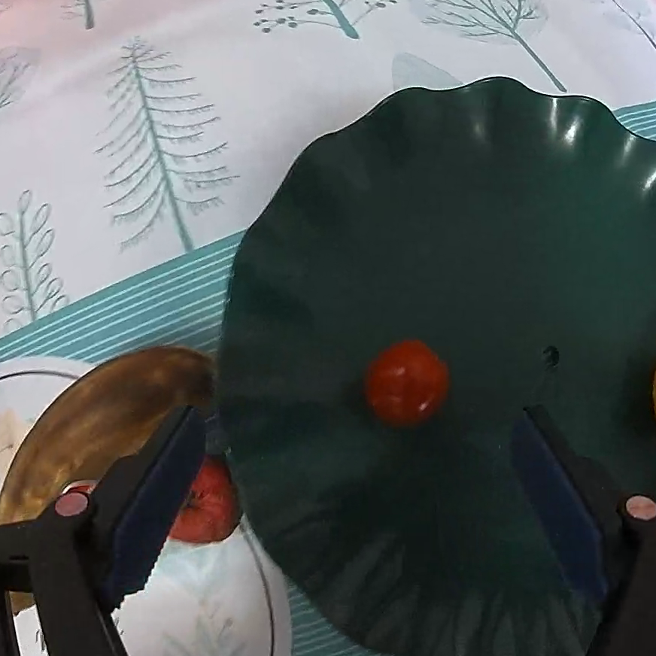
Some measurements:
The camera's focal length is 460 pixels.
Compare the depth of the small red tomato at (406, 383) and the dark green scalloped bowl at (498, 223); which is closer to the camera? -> The small red tomato.
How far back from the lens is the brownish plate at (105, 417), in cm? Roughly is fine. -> 13 cm.
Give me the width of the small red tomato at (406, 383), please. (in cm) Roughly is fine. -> 3 cm.
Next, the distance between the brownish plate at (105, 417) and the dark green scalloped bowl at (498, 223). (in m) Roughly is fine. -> 0.16 m.
